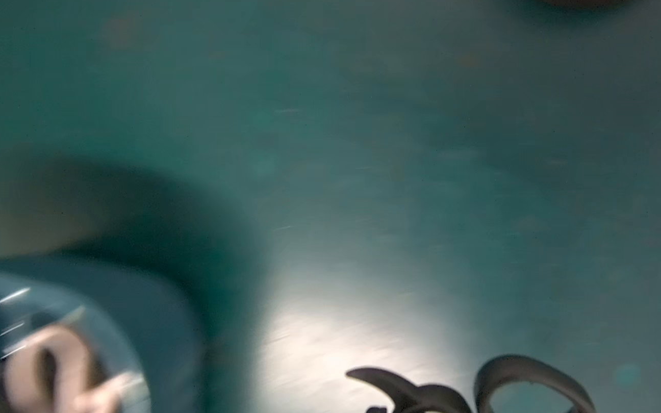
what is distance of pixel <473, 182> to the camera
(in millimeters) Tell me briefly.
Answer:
Seen from the camera, pixel <473, 182> lies at a depth of 184 mm.
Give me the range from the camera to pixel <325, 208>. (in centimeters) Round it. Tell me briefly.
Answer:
Seen from the camera, pixel <325, 208> lies at a depth of 21 cm.
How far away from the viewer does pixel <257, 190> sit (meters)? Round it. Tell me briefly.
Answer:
Seen from the camera, pixel <257, 190> lies at a depth of 0.21 m.
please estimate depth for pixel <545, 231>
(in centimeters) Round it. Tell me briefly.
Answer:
The range from the camera to pixel <545, 231> is 18 cm.
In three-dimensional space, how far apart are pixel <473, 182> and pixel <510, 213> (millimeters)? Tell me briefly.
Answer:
Pixel <473, 182> and pixel <510, 213> sit about 26 mm from each other.
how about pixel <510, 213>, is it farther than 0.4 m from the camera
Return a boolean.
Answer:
false
